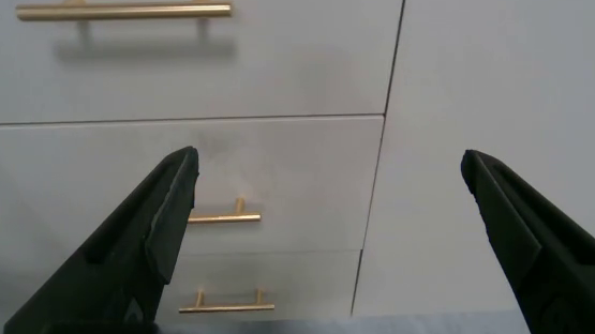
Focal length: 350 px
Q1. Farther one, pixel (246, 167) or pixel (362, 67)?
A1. pixel (246, 167)

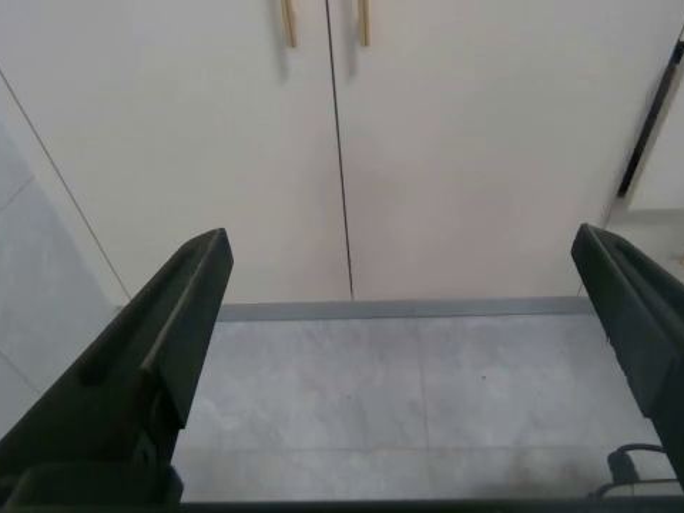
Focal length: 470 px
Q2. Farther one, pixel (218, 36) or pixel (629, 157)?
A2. pixel (629, 157)

